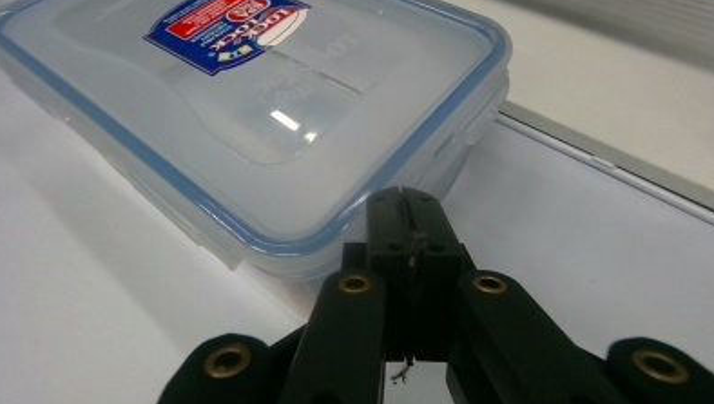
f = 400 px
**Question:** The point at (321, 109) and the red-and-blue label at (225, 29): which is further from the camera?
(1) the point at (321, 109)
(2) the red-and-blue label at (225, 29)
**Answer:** (2)

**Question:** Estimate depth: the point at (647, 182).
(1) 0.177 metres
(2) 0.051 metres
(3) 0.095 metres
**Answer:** (1)

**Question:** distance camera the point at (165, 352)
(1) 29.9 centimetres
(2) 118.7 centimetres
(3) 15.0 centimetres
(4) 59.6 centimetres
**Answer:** (3)

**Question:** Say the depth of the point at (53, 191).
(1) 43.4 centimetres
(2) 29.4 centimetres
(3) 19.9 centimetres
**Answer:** (3)

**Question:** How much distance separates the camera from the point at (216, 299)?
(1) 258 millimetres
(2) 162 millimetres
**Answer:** (2)

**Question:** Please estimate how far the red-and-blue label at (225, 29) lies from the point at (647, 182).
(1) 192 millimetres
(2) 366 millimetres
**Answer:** (1)

